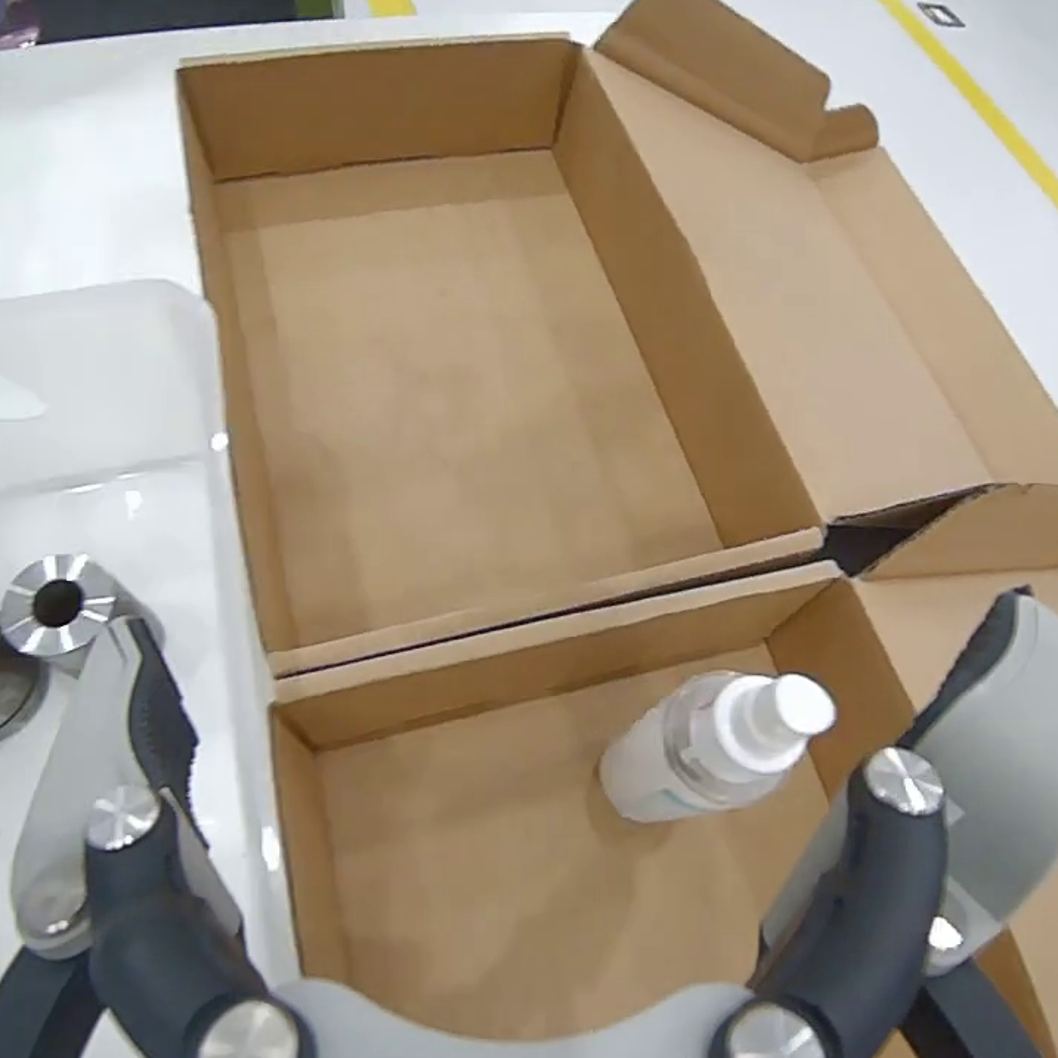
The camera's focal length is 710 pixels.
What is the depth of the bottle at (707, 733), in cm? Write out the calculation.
Actual size ≈ 3.9 cm
Opposite edges: (674, 692), (760, 800)
Size in pixels = √((760 − 674)² + (800 − 692)²) = 138 px
Distance = focal length × actual size ÷ size in pixels = 710 × 3.9 ÷ 138 = 20.1 cm
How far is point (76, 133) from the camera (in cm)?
40.1
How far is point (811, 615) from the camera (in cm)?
28.8
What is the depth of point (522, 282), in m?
0.390
